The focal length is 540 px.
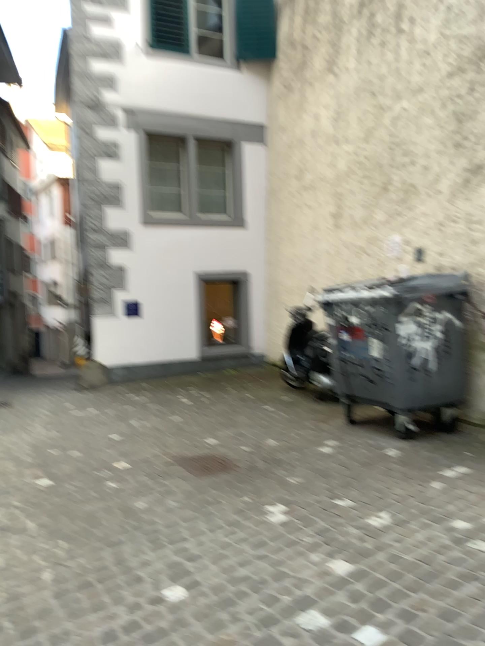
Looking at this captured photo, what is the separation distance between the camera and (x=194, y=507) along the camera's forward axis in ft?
11.1

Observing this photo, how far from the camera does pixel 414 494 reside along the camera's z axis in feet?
10.7

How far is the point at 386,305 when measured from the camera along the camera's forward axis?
4.38m

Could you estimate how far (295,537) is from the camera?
285 cm

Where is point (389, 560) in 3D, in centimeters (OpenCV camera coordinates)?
(69, 114, 251)

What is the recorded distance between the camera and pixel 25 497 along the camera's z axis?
372cm

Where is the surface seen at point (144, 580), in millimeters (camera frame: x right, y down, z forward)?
(-472, 1283, 2594)

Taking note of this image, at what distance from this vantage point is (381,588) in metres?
2.29

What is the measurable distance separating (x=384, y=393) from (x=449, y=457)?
0.78 m

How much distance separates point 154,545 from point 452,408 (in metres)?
2.64

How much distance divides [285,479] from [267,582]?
1366 millimetres

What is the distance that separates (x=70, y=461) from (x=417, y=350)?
2.94m

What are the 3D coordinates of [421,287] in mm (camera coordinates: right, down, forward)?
(1457, -228, 4324)

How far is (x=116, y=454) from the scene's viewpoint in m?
4.56

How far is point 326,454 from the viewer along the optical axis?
4.24m

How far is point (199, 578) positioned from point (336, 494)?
1158mm

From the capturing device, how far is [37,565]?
2869 millimetres
